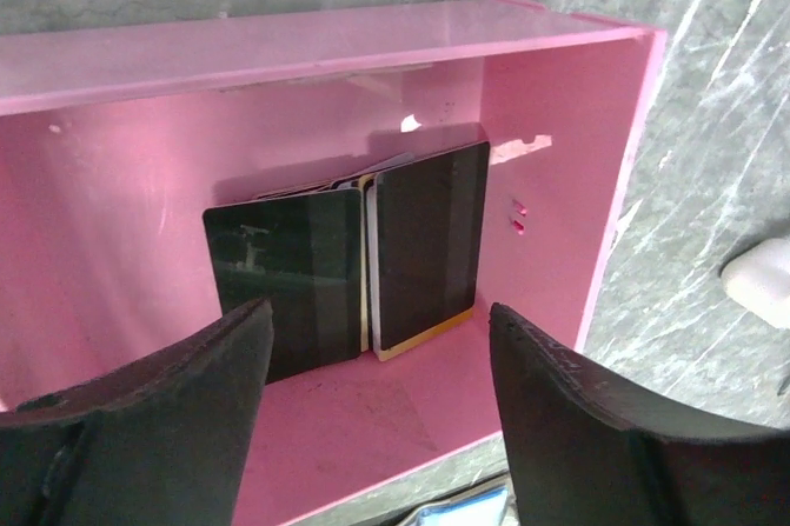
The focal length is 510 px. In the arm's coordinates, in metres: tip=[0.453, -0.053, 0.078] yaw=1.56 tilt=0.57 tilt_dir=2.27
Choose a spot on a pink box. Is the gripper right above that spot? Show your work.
Pink box: pixel (87, 132)
Where the gripper would land: (326, 237)
Offset right in the picture ≈ -0.068 m
Offset up in the picture ≈ 0.046 m
Picture right, in the arm's axes = (cos(yaw), sin(yaw)) = (cos(1.56), sin(1.56)) = (0.011, 1.000)
Picture up, in the arm's axes = (-sin(yaw), cos(yaw)) = (-1.000, 0.011)
Move = offset right × picture right + offset up × picture up = -0.068 × (0.011, 1.000) + 0.046 × (-1.000, 0.011) = (-0.047, -0.067) m
Goal = tip + move = (0.453, -0.053) + (-0.047, -0.067) = (0.406, -0.120) m
Length of the move = √((-0.047)² + (-0.067)²) = 0.082 m
Lined up (within 0.02 m)? 0.082 ≥ 0.02, so no
